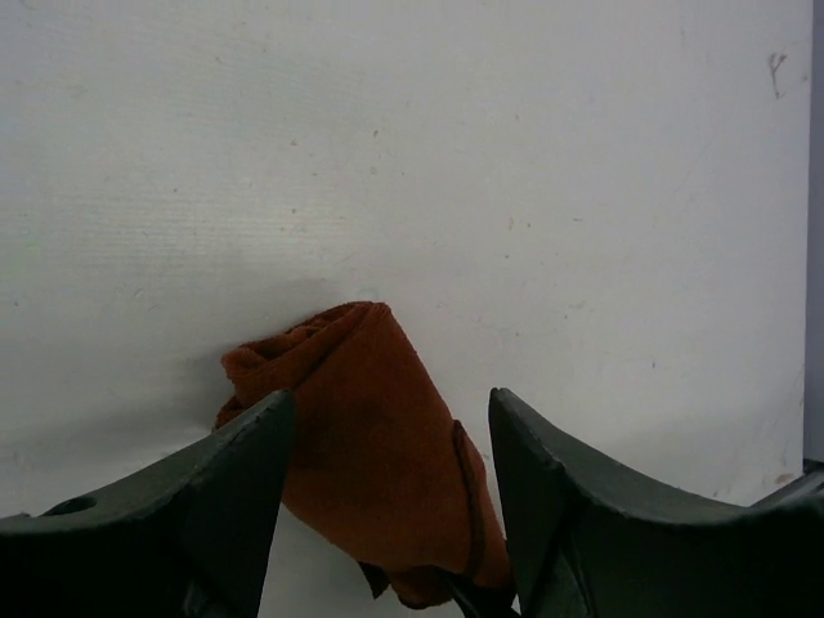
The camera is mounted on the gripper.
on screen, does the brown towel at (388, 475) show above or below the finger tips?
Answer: below
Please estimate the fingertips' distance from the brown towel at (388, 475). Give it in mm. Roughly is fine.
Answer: 62
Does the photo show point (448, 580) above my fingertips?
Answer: no
